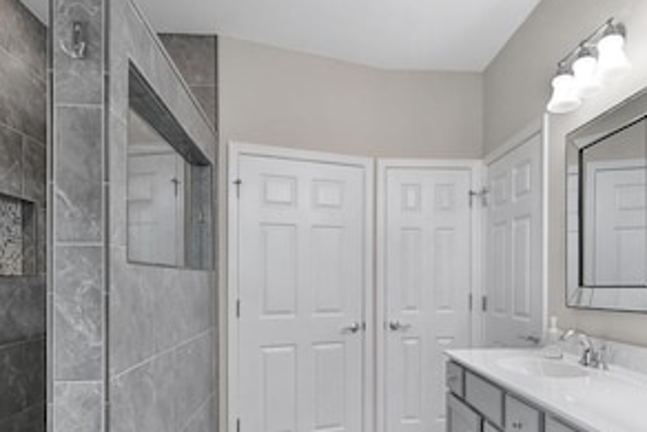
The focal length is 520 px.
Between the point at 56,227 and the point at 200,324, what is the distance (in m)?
1.44

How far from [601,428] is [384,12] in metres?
2.53

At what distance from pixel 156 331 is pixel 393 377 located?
2.01 m

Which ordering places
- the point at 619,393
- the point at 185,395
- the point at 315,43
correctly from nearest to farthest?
the point at 619,393 < the point at 185,395 < the point at 315,43

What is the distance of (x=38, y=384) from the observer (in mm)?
2877

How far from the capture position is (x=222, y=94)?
3427mm

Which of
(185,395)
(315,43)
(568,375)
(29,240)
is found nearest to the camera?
(568,375)

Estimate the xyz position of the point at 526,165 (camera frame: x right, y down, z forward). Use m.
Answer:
(1.14, -0.26, 2.86)

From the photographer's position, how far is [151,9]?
314cm

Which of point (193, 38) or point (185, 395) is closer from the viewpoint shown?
point (185, 395)

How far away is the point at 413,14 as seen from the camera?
3028mm

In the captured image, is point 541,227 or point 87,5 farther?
point 541,227

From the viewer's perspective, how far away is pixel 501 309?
3114 millimetres

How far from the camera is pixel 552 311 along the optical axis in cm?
247

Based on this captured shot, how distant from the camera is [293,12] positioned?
10.1 feet

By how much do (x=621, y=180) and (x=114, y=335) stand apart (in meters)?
1.86

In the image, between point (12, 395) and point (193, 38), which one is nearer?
point (12, 395)

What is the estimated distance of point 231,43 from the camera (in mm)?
3469

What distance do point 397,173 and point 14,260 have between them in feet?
7.58

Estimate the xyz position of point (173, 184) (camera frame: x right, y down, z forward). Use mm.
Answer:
(-711, -122, 2654)

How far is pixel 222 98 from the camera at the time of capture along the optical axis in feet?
11.2

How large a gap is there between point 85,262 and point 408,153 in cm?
261

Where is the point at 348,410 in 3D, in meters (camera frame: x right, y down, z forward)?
(0.19, 1.34, 3.36)
